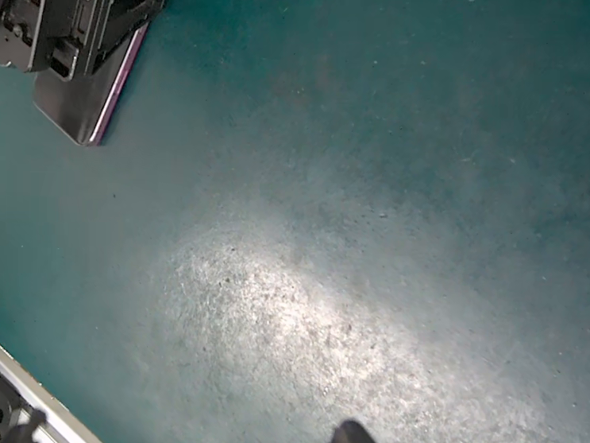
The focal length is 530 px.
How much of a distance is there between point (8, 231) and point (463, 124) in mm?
326

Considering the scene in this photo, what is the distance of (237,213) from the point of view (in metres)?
0.314

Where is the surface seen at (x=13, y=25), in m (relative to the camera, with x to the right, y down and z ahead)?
(-0.138, -0.090, 0.235)

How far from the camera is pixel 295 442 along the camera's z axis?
0.321 metres

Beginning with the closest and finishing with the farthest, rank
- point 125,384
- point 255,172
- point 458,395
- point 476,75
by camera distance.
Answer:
point 476,75 → point 458,395 → point 255,172 → point 125,384

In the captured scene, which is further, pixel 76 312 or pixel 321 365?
pixel 76 312

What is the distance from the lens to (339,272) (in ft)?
0.976

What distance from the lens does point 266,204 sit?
1.007 feet

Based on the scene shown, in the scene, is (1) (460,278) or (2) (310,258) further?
(2) (310,258)

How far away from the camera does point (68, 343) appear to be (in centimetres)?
37.7

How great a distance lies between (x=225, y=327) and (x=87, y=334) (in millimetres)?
113

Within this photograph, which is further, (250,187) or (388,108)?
(250,187)

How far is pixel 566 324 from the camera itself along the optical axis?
0.871 ft

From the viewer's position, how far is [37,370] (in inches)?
15.47

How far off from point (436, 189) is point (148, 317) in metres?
0.190

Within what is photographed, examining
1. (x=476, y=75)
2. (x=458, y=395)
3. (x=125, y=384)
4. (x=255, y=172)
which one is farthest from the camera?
(x=125, y=384)

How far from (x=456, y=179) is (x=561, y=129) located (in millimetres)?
45

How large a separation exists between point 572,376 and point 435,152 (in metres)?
0.104

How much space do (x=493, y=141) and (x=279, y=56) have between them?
0.364 feet

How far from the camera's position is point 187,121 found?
1.042ft

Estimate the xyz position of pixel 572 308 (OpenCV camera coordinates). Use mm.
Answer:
(113, 32, 263)

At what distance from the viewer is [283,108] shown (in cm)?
29.5

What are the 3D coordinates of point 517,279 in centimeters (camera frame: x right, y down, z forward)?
(9.4, 2.2, 26.9)
